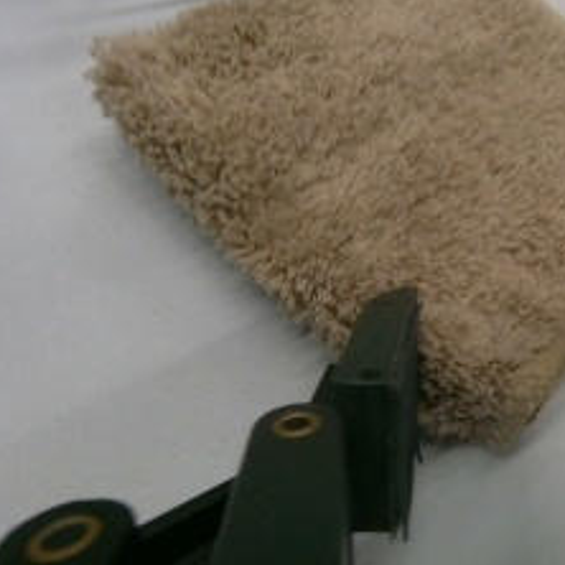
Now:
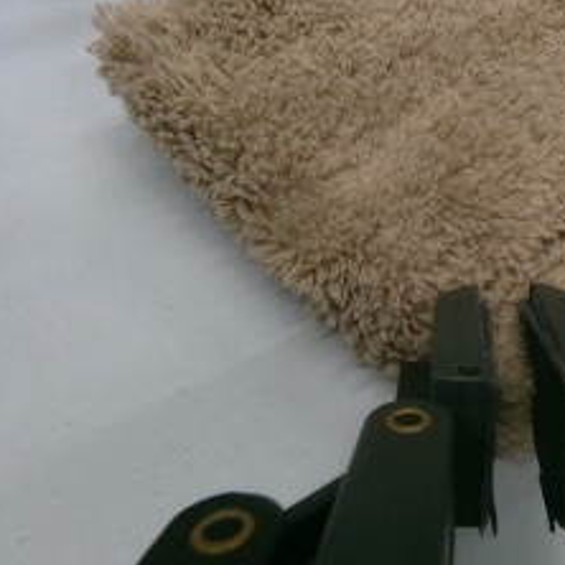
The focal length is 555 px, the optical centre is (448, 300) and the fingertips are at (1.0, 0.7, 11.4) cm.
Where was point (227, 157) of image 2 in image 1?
[210, 170]
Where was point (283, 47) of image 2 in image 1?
[264, 73]
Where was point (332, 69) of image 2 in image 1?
[308, 93]
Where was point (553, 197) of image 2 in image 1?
[511, 214]
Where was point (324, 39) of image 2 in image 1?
[302, 67]
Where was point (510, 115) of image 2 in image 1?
[472, 145]
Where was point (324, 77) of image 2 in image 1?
[301, 99]
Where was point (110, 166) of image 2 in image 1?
[99, 178]
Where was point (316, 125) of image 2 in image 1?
[293, 141]
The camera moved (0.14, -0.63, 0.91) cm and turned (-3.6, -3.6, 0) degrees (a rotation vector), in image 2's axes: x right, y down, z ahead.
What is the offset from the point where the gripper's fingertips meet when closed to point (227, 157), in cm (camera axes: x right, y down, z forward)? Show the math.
Same point in image 1: (210, 170)
Lens distortion: small
Without the rotation = (210, 170) rotated by (3.6, 3.6, 0) degrees = (247, 136)
Disparity in y = 136 - 157 = -21 px
Pixels from centre = 136 - 300 = -164 px
Depth = (focal length * move down - pixels from centre * move ahead) / disparity = (555 * (-0.63) - (-164) * 0.91) / (-21) = (-349.65 - (-149.24)) / (-21) = -200.41 / (-21) = 9.5 cm
Right of the camera = (x - centre x) * depth / focal length = (227 - 448) * 9.5 / 555 = -3.8 cm
Down from the camera = (y - centre y) * depth / focal length = (157 - 300) * 9.5 / 555 = -2.4 cm
From the fingertips = (right, down, depth) - fingertips = (-3.8, -2.4, 9.5) - (1.0, 0.7, 11.4) = (-4.8, -3.1, -1.9) cm
Between the fingers? no
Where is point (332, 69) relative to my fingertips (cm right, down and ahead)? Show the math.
Same point in image 1: (308, 93)
Lens distortion: small, but the parallax is too slight for a reliable depth
Estimated depth ~ 11.1 cm
Right of the camera = (x - centre x) * depth / focal length = (332 - 448) * 11.1 / 555 = -2.3 cm
Down from the camera = (y - centre y) * depth / focal length = (69 - 300) * 11.1 / 555 = -4.6 cm
From the fingertips = (right, down, depth) - fingertips = (-2.3, -4.6, 11.1) - (1.0, 0.7, 11.4) = (-3.3, -5.3, -0.3) cm
Between the fingers? no
